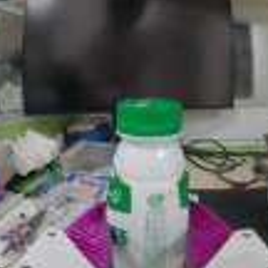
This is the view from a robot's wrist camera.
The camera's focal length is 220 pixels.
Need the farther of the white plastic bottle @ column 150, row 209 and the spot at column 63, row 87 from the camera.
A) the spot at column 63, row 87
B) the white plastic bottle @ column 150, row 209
A
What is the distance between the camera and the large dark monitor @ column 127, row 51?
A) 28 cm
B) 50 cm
B
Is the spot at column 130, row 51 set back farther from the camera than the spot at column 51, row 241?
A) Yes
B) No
A
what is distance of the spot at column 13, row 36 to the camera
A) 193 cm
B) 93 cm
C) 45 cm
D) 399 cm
C
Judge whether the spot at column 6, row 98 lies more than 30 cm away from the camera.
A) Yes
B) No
A
